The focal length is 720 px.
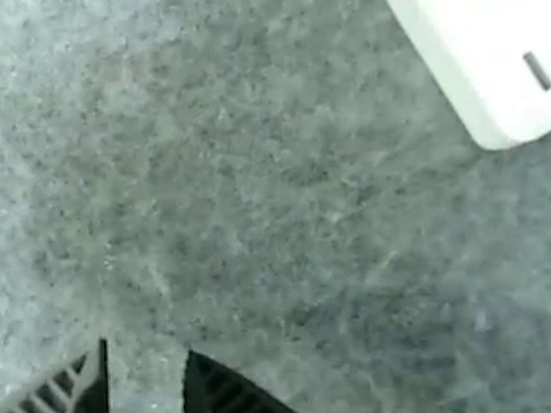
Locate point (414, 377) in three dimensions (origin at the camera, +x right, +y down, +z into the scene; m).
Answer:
(0.024, 0.030, 0.128)

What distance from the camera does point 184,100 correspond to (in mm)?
128

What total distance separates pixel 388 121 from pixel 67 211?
5.9cm

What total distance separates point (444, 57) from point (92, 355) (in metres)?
0.071

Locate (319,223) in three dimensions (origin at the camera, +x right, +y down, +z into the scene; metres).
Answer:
(0.008, 0.003, 0.128)

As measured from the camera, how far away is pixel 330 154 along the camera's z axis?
128 millimetres

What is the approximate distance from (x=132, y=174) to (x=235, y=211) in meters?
0.020

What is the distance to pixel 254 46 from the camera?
128mm

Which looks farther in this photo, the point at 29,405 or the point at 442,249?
the point at 442,249

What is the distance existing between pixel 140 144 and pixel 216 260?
0.025m

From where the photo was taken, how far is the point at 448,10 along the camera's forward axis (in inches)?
4.27

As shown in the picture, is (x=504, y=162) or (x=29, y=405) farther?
(x=504, y=162)

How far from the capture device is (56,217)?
129 mm

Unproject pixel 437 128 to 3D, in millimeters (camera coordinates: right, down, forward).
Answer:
(27, -13, 127)

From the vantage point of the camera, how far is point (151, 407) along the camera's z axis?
5.07 inches

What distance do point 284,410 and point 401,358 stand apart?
34 mm

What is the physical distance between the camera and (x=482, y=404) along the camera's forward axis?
5.02 inches

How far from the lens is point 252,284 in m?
0.128

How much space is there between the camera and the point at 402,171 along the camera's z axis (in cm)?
12.7

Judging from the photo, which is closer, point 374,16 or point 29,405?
point 29,405
